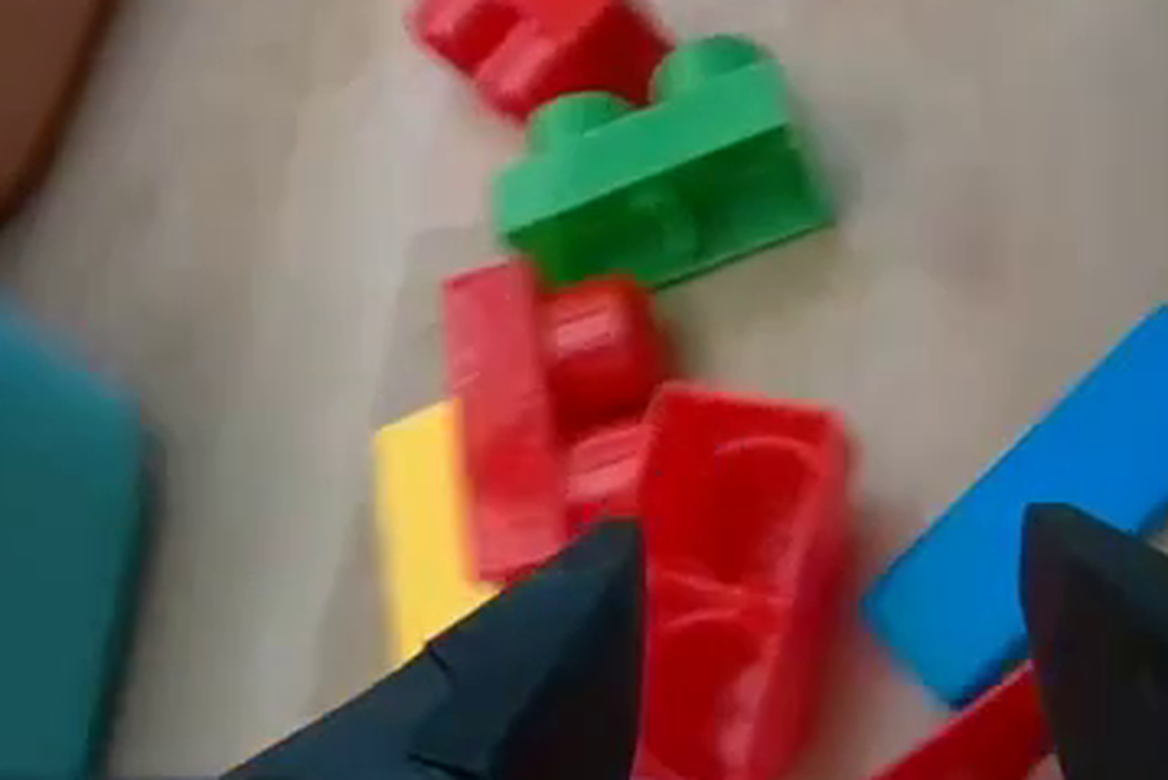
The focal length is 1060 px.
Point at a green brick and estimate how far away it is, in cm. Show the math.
Location: (654, 190)
Opposite edges: (502, 230), (795, 120)
Apparent size = sqrt((795 - 502)**2 + (230 - 120)**2) = 313 px
Physical size ~ 6.1 cm
Distance = focal length * physical size / apparent size = 1060 * 6.1 / 313 = 20.7 cm
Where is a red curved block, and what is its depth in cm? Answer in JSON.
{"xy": [748, 465], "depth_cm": 17.6}
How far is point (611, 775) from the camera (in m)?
0.09
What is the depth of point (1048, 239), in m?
0.20
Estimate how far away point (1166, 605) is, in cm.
8.0
